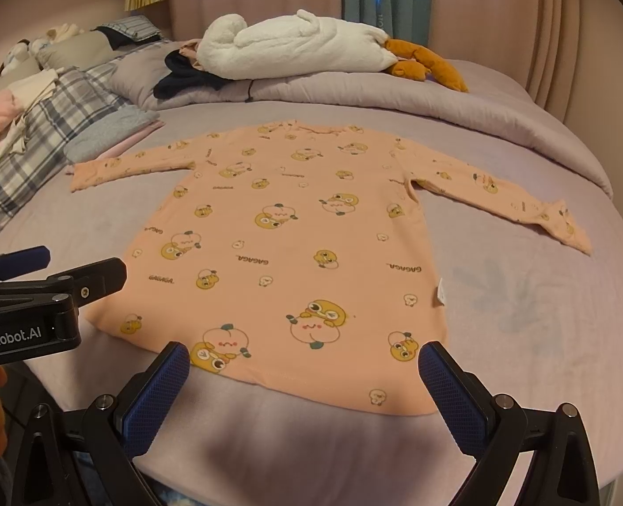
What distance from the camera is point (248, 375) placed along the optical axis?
0.590 ft

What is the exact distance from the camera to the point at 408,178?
344mm

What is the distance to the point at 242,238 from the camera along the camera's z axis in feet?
0.916

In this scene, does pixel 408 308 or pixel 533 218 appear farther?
pixel 533 218

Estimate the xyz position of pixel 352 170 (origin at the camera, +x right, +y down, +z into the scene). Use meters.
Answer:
(0.059, -0.118, 0.372)

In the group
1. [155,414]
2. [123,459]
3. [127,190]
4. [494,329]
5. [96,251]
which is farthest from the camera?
[127,190]

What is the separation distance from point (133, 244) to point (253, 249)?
158 mm

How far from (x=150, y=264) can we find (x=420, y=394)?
28.6 centimetres

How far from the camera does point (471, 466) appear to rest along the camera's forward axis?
0.405 ft

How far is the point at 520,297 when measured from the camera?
22.0 cm

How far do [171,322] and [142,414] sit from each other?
0.163 metres

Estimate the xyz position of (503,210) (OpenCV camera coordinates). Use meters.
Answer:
(0.270, -0.063, 0.309)

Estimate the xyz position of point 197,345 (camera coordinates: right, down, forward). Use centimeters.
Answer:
(-9.1, 7.3, 19.5)

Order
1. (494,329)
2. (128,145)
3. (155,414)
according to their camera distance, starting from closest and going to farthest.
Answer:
(155,414), (494,329), (128,145)

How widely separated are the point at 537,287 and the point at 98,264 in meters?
0.381

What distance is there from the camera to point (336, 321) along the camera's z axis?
21.3 cm

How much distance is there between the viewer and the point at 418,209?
30.4cm

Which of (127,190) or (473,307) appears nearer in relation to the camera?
(473,307)

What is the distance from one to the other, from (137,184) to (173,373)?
0.418 metres

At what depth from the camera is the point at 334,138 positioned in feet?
1.460

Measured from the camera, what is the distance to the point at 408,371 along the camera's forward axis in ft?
0.590

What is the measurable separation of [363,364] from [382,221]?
0.165m

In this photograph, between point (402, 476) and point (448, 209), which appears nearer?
point (402, 476)
